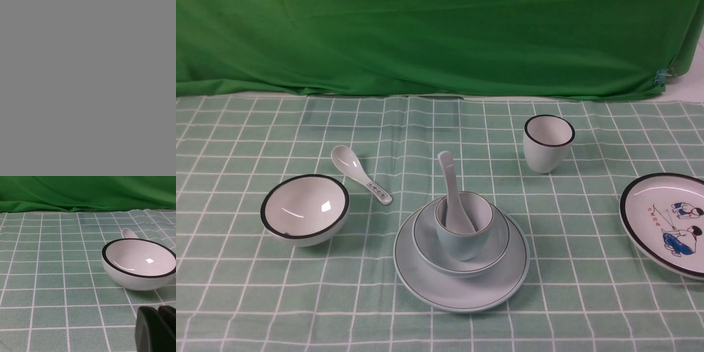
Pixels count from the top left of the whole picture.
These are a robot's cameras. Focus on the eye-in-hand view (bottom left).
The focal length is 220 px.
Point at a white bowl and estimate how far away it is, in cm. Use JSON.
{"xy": [140, 264], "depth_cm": 36.4}
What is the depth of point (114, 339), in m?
0.274
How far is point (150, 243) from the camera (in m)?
0.372
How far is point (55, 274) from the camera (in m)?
0.381
